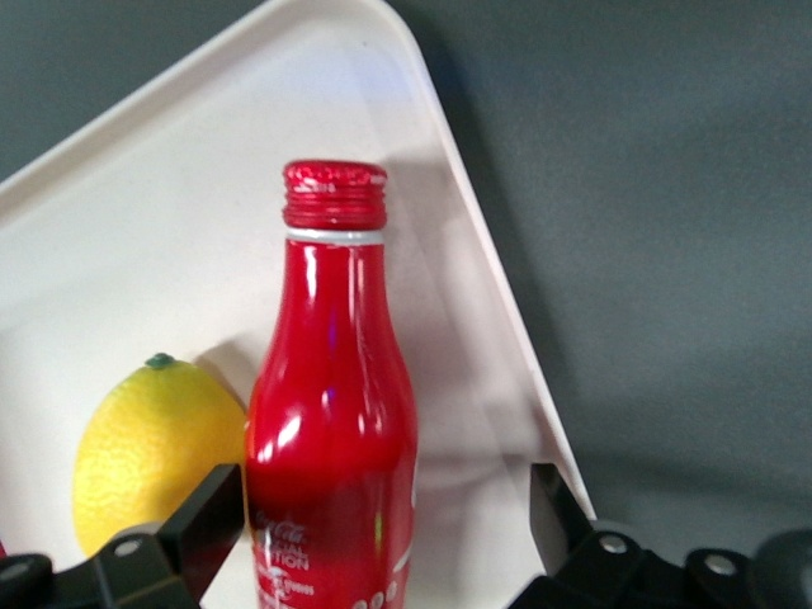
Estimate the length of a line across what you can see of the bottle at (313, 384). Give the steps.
Actual size ~ 4.2 cm
Edges: (255, 384), (409, 384)
Size in the image = 409 - 255 = 154 px
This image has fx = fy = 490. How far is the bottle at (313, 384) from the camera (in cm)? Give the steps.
Distance from the camera = focal length * actual size / size in the image = 490 * 4.2 / 154 = 13.4 cm
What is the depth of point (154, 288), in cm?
18.9
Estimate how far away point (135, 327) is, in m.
0.194
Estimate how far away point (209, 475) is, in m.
0.131
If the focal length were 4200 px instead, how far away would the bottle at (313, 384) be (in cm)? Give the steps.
Distance from the camera = focal length * actual size / size in the image = 4200 * 4.2 / 154 = 114.5 cm
